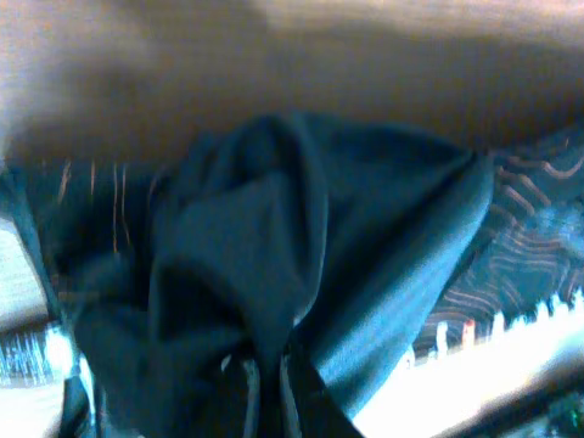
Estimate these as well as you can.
nearer item, pixel (x=455, y=123) vs pixel (x=54, y=307)	pixel (x=54, y=307)
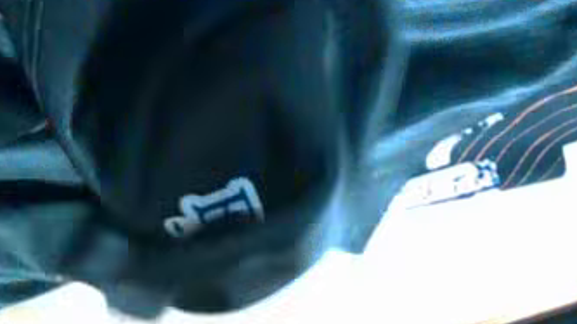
nearer item, pixel (x=311, y=276) vs pixel (x=238, y=30)	pixel (x=238, y=30)
